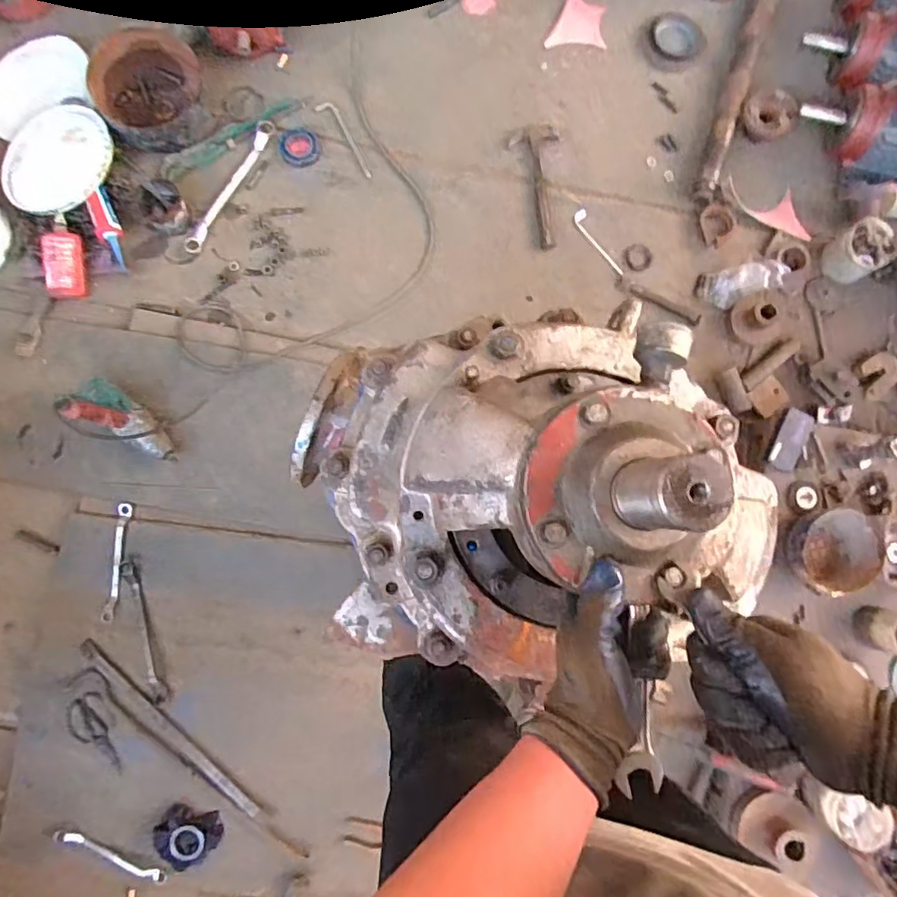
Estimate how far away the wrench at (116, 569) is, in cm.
127.5
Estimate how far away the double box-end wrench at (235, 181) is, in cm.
142.4
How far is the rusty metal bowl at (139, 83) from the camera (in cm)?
138.8
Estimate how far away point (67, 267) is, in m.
1.320
